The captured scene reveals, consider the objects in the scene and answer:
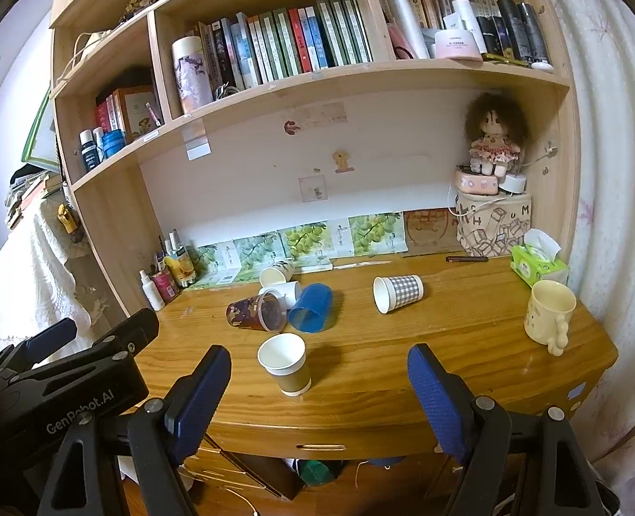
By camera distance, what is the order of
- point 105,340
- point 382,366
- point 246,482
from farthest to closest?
1. point 246,482
2. point 382,366
3. point 105,340

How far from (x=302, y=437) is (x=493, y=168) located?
71.9 centimetres

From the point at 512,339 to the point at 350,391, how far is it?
0.300 metres

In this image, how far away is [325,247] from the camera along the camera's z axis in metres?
0.817

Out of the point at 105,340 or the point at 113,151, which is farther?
the point at 113,151

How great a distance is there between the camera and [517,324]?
1.299 feet

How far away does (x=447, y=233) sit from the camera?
746 millimetres

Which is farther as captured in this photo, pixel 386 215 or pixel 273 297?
pixel 386 215

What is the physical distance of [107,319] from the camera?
0.637m

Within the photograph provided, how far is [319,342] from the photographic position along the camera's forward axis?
49.2 centimetres

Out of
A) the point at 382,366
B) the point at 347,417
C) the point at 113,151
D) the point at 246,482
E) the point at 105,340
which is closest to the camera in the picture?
the point at 105,340

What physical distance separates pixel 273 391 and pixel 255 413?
0.051 meters

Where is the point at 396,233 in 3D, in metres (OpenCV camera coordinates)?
(0.229, -0.071, 0.769)

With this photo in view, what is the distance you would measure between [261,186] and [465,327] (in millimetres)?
628

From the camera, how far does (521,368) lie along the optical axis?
31.4cm

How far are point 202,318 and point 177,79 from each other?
56.8 centimetres

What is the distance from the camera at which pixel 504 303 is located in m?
0.457

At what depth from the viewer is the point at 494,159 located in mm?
527

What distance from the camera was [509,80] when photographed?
0.348 metres

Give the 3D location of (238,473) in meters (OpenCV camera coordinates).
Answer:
(-0.222, 0.586, 0.550)

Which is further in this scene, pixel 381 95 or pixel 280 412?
pixel 381 95

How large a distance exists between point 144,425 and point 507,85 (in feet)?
2.446

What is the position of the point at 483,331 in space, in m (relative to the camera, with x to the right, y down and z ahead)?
(0.299, 0.129, 0.411)
